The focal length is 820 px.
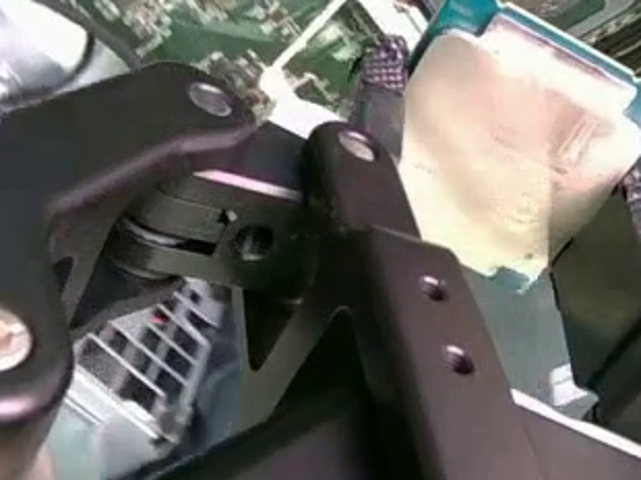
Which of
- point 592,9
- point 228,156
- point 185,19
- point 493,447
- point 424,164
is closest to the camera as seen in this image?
point 493,447

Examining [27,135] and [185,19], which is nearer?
[27,135]

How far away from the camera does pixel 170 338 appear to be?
1.255 ft

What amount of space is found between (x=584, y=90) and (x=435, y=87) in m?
0.025

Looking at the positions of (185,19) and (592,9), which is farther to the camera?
(185,19)

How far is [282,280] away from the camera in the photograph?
0.111 meters

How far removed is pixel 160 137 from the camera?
9.6 centimetres

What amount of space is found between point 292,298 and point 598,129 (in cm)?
6.2

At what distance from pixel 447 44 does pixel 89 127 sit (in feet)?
0.206

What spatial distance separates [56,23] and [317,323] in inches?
11.42

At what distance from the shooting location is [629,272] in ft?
0.432

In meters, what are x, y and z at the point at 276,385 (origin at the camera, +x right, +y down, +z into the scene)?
(-0.005, 0.017, 0.099)

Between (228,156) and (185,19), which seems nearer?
(228,156)

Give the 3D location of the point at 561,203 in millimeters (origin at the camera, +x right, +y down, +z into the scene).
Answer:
(44, -7, 146)

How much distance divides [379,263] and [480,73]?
0.059 metres

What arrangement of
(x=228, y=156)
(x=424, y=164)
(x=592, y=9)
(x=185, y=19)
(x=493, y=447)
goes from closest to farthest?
(x=493, y=447) → (x=228, y=156) → (x=424, y=164) → (x=592, y=9) → (x=185, y=19)

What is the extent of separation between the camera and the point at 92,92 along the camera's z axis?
0.321ft

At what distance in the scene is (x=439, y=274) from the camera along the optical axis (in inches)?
3.50

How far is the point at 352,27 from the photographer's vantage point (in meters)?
0.313

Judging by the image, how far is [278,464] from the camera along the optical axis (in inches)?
2.69

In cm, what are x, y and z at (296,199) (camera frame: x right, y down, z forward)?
(-0.3, -0.5, 10.6)

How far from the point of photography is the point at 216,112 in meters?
0.105

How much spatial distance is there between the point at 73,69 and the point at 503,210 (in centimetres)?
24.8
